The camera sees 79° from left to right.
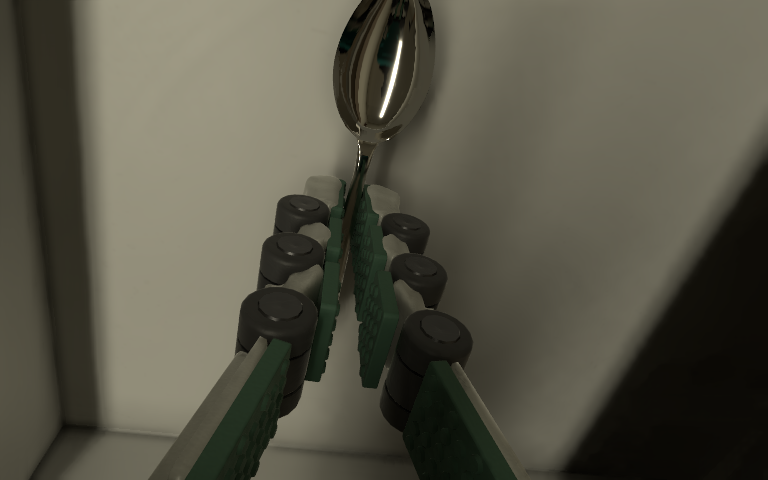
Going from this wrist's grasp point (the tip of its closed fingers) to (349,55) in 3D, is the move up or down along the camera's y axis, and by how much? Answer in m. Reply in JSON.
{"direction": "up", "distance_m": 0.052}

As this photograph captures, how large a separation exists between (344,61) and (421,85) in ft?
0.078

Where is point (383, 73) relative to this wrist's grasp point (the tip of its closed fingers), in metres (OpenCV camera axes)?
(0.011, -0.049, -0.007)

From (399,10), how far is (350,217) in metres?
0.064

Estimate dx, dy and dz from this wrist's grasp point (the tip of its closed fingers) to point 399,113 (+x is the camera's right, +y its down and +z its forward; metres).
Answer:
(0.016, -0.037, -0.005)

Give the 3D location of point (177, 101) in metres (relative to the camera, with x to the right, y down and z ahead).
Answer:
(-0.074, -0.049, 0.167)

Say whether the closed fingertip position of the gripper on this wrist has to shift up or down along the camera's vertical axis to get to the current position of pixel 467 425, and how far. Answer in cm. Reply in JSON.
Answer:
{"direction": "down", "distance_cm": 3.2}

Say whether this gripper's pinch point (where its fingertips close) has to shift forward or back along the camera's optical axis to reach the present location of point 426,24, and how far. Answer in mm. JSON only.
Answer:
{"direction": "back", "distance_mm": 18}

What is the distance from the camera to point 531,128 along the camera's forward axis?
0.182 meters

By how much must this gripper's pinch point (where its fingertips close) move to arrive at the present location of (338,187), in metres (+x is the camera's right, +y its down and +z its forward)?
(-0.003, -0.015, 0.001)

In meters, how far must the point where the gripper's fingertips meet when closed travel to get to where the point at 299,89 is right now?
0.059

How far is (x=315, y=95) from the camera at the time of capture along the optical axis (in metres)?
0.169

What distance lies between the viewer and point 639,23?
0.166 m

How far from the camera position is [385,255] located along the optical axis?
0.394 ft

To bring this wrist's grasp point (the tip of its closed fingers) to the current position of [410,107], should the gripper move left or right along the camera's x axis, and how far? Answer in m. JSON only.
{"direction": "right", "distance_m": 0.019}

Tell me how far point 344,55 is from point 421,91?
2.5 cm

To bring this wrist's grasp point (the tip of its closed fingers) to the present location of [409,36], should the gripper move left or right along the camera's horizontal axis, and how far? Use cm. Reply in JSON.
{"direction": "right", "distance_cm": 1.9}

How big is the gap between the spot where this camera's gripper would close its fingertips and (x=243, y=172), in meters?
0.059

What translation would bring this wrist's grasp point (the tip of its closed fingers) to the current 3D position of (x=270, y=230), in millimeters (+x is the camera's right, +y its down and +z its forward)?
(-36, -2, 45)

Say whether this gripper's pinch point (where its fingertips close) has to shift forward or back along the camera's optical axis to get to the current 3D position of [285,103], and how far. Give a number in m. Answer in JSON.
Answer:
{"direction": "forward", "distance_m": 0.021}
